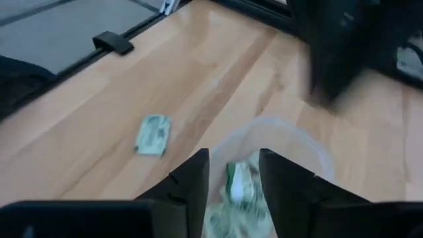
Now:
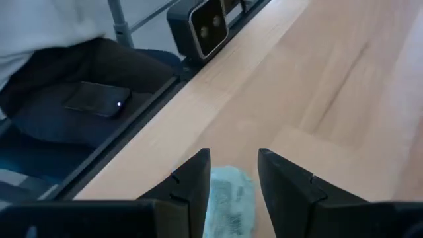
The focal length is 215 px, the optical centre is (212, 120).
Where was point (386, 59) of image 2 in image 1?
[122, 161]
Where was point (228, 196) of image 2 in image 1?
out of view
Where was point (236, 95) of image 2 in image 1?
out of view
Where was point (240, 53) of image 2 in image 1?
[5, 139]
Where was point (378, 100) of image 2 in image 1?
hidden
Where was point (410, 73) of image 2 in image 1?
[129, 177]
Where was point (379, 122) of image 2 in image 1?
hidden
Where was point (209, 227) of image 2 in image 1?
out of view
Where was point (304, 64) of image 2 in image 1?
[56, 159]
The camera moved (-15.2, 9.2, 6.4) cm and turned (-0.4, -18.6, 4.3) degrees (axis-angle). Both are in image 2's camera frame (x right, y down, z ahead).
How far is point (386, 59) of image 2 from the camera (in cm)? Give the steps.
In image 1: (122, 161)
Lens distortion: small
With the camera's turn undone = (122, 161) rotated by (0.4, 18.6, -4.3) degrees = (199, 160)
Shift in x = 199 − 386 = -187 px
Pixels from centre = 199 − 212 = -13 px
Depth = (focal length × move right − pixels from centre × move ahead) ÷ shift = (215 × (-15.2) − (-13) × 6.4) ÷ (-187) = (-3268 − (-83.2)) ÷ (-187) = -3184.8 ÷ (-187) = 17.0 cm
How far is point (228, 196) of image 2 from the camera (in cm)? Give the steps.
In image 1: out of view, so can't triangulate
Estimated depth ≈ 12.6 cm
